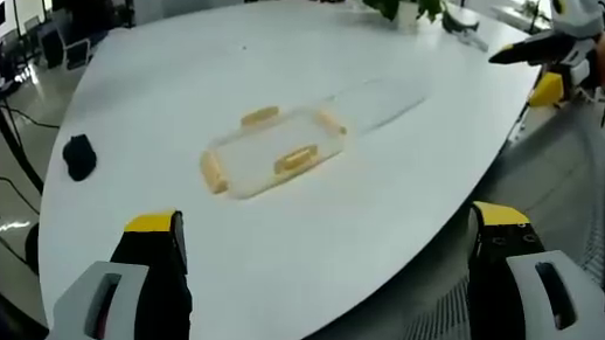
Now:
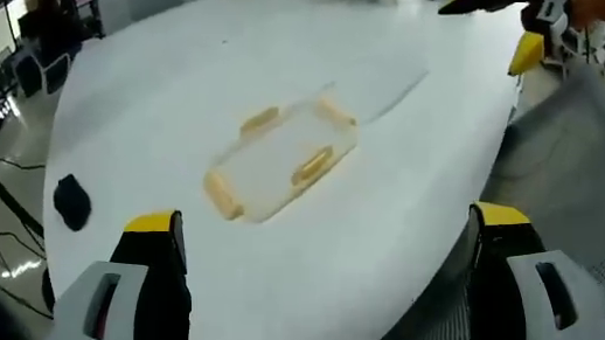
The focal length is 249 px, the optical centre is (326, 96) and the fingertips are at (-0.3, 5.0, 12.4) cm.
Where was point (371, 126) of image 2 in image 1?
[363, 137]
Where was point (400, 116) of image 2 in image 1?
[391, 132]
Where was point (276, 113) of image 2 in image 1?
[275, 112]
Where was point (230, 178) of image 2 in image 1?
[223, 158]
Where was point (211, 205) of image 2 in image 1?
[202, 178]
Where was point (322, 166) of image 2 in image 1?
[307, 161]
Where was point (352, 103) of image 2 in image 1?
[347, 115]
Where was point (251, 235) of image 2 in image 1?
[233, 210]
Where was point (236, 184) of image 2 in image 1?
[227, 165]
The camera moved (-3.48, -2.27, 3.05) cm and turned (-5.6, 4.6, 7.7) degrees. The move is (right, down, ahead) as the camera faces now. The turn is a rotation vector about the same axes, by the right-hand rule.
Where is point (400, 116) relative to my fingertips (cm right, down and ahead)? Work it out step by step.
Same point in image 1: (391, 132)
Lens distortion: small
With the camera's turn undone = (391, 132) rotated by (5.6, -4.6, -7.7) degrees = (372, 100)
Disparity in x = 372 - 400 = -28 px
Pixels from centre = 372 - 326 = 46 px
Depth = (focal length × move right - pixels from centre × move ahead) / disparity = (249 × (-3.48) - 46 × 3.05) / (-28) = (-866.52 - 140.3) / (-28) = -1006.82 / (-28) = 36.0 cm
Right of the camera ≈ 11.1 cm
Down from the camera ≈ 2.9 cm
Offset = (right, down, depth) - fingertips = (11.1, 2.9, 36.0) - (-0.3, 5.0, 12.4) = (11.4, -2.1, 23.6) cm
Between the fingers? no
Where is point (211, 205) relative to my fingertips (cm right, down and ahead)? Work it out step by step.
Same point in image 1: (202, 178)
Lens distortion: large, but it mostly cancels out here
With the camera's turn undone = (202, 178) rotated by (5.6, -4.6, -7.7) degrees = (191, 172)
Disparity in y = 172 - 205 = -33 px
Pixels from centre = 172 - 96 = 76 px
Depth = (focal length × move down - pixels from centre × move ahead) / disparity = (249 × (-2.27) - 76 × 3.05) / (-33) = (-565.23 - 231.8) / (-33) = -797.03 / (-33) = 24.2 cm
Right of the camera ≈ -13.0 cm
Down from the camera ≈ 12.3 cm
Offset = (right, down, depth) - fingertips = (-13.0, 12.3, 24.2) - (-0.3, 5.0, 12.4) = (-12.7, 7.3, 11.8) cm
Between the fingers? no
